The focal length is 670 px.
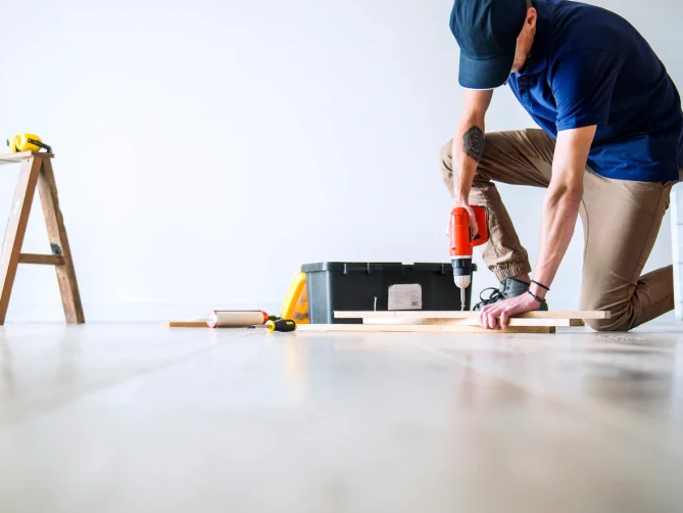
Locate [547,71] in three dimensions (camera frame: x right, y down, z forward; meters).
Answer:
(0.60, -0.55, 2.05)

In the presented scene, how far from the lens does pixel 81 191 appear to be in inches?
163

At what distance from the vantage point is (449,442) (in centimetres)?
39

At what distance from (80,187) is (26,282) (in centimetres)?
70

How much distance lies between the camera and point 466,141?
2398 mm

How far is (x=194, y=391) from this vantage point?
623 millimetres

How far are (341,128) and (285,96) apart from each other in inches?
16.0

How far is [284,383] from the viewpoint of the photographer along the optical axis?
0.70 meters

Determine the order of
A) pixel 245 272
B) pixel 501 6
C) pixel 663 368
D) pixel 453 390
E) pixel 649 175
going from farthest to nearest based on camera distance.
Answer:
pixel 245 272, pixel 649 175, pixel 501 6, pixel 663 368, pixel 453 390

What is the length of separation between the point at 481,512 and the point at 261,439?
0.18 meters

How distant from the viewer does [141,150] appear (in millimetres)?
4139

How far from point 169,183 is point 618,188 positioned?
2.67 meters

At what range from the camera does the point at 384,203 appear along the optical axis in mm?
3978

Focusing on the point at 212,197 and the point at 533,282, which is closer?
the point at 533,282

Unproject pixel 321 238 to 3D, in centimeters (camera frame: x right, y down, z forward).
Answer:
(-13, -11, 399)

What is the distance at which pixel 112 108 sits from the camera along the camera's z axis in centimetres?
417

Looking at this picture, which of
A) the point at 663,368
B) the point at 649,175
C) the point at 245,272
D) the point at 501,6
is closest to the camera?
the point at 663,368

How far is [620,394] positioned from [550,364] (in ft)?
1.11

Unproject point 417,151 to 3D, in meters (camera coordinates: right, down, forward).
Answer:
(0.44, -0.61, 4.00)

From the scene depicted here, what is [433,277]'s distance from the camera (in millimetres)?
2854

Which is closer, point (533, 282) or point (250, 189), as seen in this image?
point (533, 282)

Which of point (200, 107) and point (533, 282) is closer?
point (533, 282)

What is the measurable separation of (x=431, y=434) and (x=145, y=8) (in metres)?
4.35
